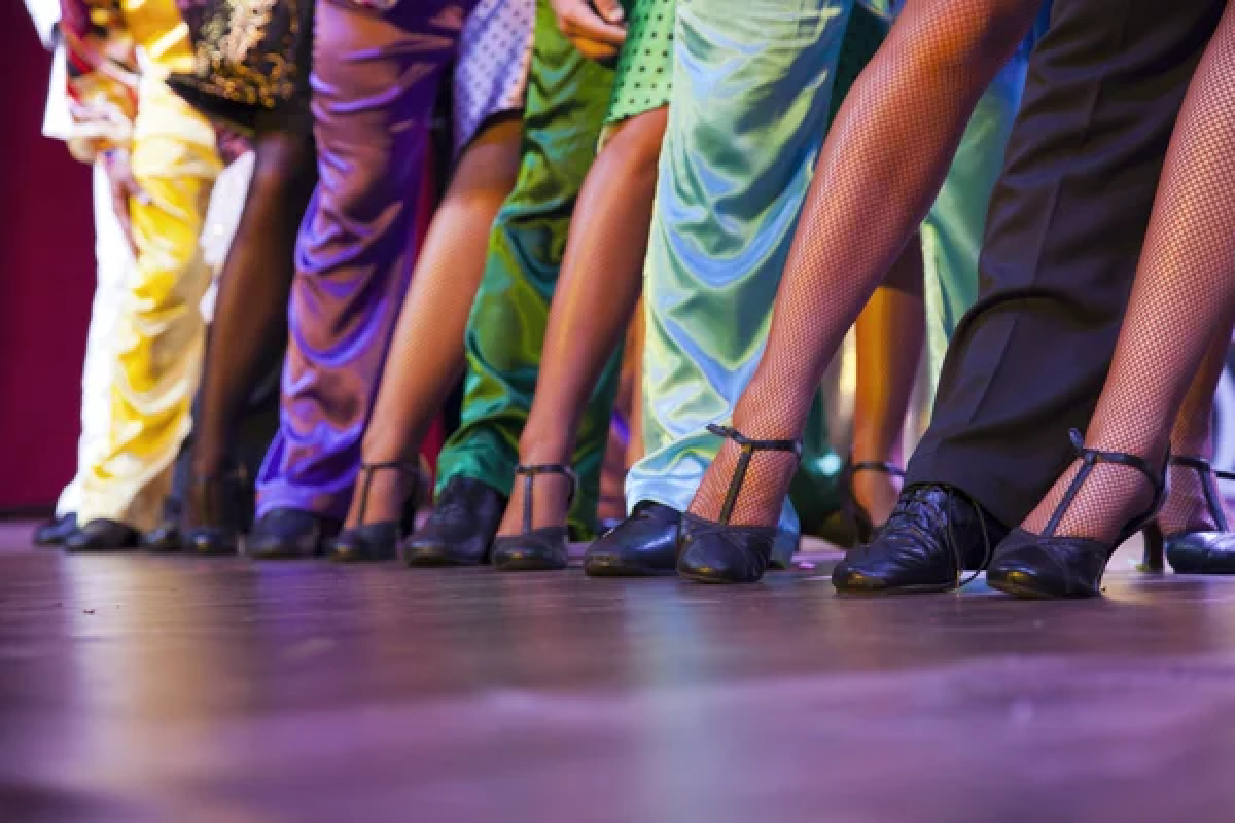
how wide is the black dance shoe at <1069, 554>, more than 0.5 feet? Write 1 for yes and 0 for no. 0
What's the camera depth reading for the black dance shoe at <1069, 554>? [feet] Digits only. 8
